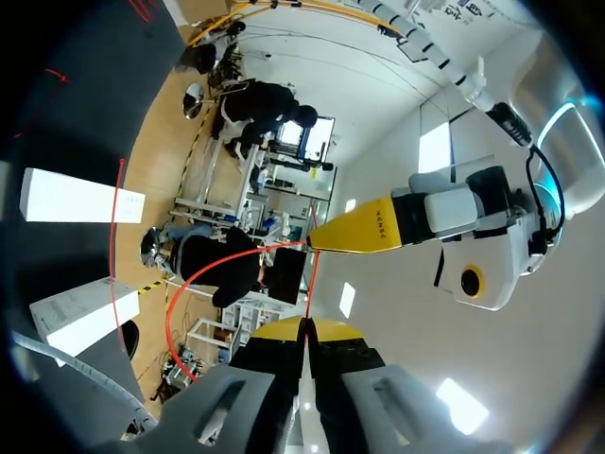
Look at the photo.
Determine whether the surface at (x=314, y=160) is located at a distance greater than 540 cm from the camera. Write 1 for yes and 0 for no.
0
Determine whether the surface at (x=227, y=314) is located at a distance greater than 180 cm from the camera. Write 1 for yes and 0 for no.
1
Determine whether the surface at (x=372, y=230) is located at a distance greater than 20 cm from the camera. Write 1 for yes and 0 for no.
0
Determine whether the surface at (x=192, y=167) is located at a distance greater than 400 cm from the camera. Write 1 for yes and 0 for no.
0
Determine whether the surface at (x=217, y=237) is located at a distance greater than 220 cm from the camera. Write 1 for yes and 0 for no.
1
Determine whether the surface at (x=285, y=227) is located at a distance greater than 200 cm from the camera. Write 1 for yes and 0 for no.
1
